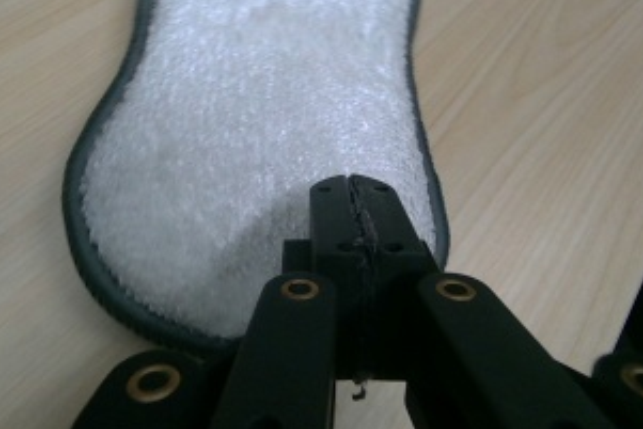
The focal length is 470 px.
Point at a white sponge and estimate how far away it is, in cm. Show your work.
Pixel: (268, 105)
Edges: (97, 132), (421, 132)
Size in the image = 421 − 97 = 324 px
Physical size ≈ 9.9 cm
Distance = focal length × physical size ÷ size in the image = 470 × 9.9 ÷ 324 = 14.4 cm
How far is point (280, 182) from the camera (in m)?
0.121
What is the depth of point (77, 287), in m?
0.115
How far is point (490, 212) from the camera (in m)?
0.151
